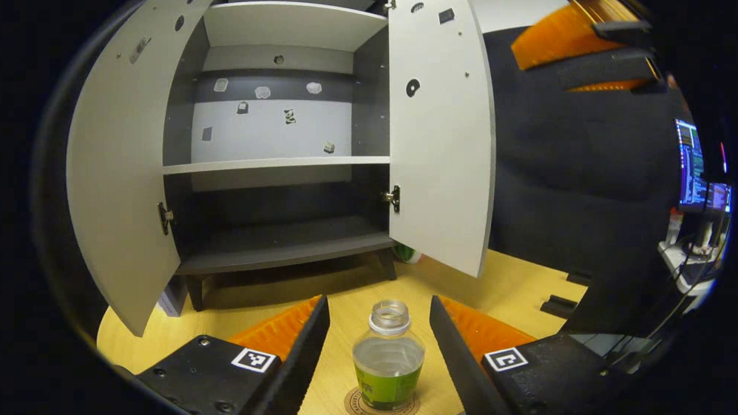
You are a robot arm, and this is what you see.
Straight-line distance, point (258, 216) to point (290, 155), in cm? Just the number. 22
Which is nearer to the camera, would you say: point (336, 349) or point (187, 197)? point (336, 349)
Looking at this photo, what's the depth of point (258, 216), in cm? Just the number. 63
Please tell me the depth of point (503, 157) as seen from the camera. [cm] Just the number. 91
